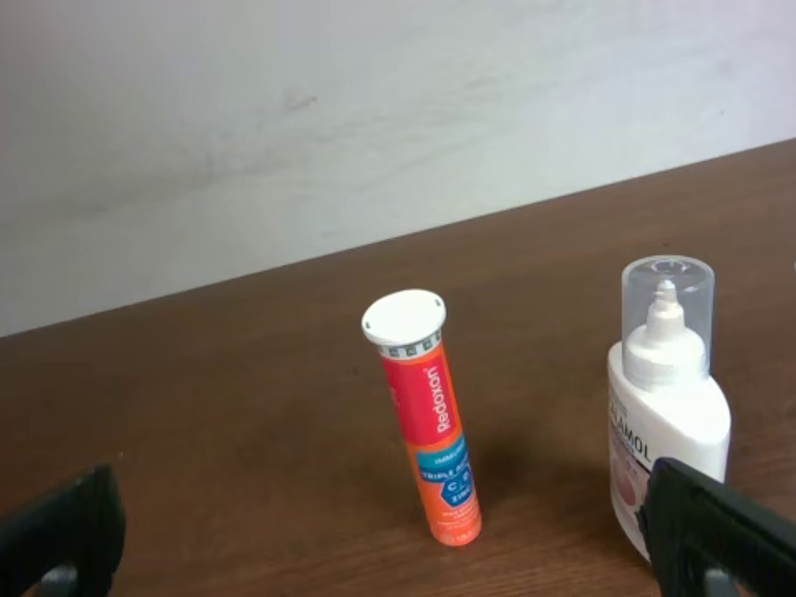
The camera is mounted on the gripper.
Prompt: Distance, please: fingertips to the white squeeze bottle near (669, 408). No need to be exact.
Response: 15 centimetres

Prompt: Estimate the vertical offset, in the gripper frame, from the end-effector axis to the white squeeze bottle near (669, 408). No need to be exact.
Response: 5 centimetres down

